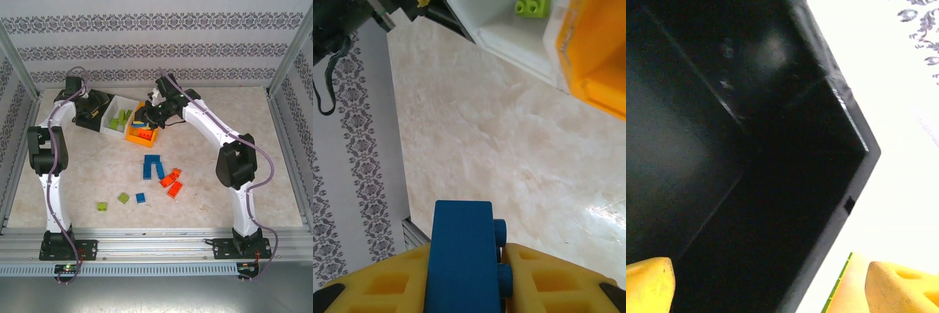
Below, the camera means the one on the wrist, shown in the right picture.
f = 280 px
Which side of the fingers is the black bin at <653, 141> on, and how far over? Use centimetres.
left: 6 cm
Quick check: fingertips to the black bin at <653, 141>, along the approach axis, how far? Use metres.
0.06 m
